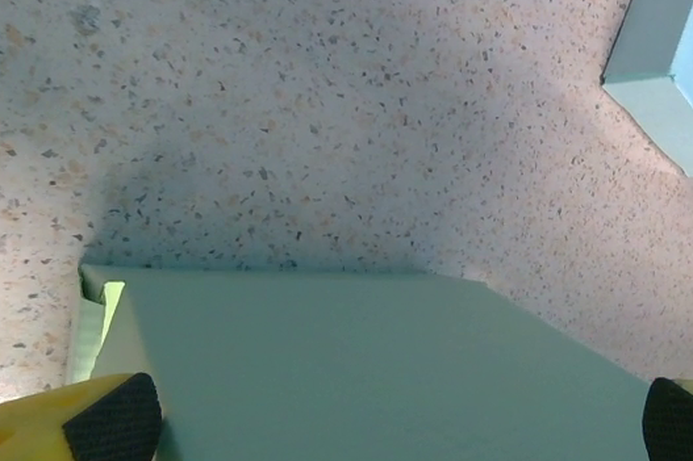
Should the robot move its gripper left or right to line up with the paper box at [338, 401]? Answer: left
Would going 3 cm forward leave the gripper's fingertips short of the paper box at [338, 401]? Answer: No
